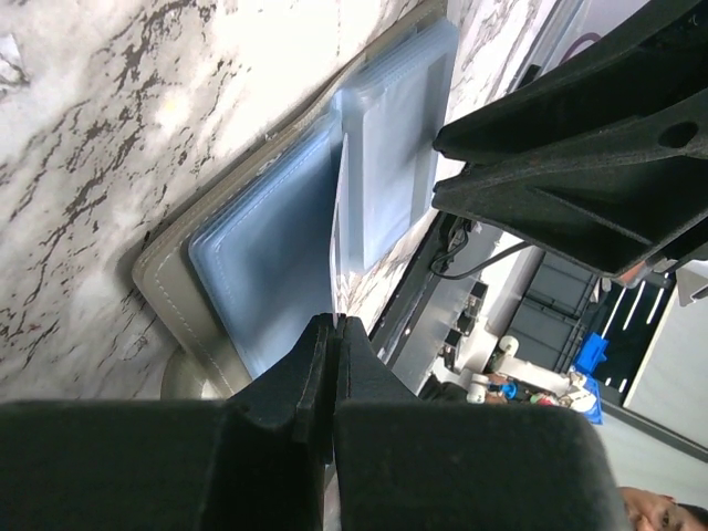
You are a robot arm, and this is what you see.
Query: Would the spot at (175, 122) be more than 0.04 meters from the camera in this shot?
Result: Yes.
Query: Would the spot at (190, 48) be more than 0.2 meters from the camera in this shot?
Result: No.
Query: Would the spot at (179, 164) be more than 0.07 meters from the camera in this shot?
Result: Yes.
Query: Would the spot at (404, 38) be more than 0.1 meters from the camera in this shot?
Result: Yes.
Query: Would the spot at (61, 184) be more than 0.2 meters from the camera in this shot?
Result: No.
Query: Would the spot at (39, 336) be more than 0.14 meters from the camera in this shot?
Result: No.
